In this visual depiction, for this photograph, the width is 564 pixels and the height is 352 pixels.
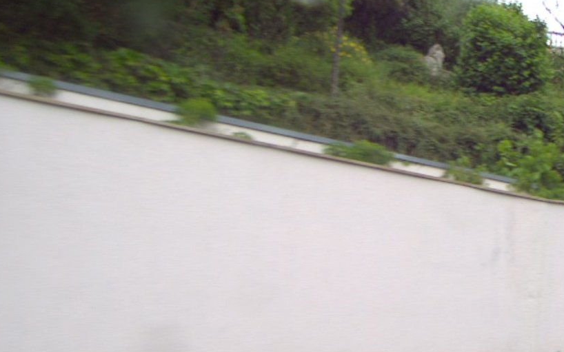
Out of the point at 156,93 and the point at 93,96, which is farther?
the point at 156,93

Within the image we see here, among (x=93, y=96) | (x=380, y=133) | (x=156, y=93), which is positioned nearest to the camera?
(x=93, y=96)

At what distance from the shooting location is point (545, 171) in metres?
9.97

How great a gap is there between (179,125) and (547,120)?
795cm

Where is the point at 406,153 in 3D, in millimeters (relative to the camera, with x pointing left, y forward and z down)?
(-1888, 10196, -317)

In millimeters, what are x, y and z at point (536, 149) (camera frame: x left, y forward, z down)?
(-3957, 10330, -417)

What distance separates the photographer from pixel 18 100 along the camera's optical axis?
6183mm

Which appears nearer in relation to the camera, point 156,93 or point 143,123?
point 143,123

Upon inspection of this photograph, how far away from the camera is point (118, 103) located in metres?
7.37

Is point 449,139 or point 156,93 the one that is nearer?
point 156,93

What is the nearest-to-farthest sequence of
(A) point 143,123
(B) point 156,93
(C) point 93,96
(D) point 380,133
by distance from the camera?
(A) point 143,123
(C) point 93,96
(B) point 156,93
(D) point 380,133

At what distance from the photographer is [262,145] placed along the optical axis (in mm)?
7097

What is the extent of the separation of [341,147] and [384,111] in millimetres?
2032

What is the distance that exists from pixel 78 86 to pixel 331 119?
3.33 m

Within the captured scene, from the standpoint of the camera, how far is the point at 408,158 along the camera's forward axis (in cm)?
892

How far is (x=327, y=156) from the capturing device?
818 cm

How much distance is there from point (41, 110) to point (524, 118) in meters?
8.77

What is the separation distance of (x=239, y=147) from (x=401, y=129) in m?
3.80

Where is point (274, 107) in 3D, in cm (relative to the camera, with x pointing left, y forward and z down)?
(8, 957, -89)

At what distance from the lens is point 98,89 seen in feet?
23.8

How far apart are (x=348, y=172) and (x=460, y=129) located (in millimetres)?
3739

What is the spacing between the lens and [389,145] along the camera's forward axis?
10.2 meters

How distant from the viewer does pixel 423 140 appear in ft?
33.7
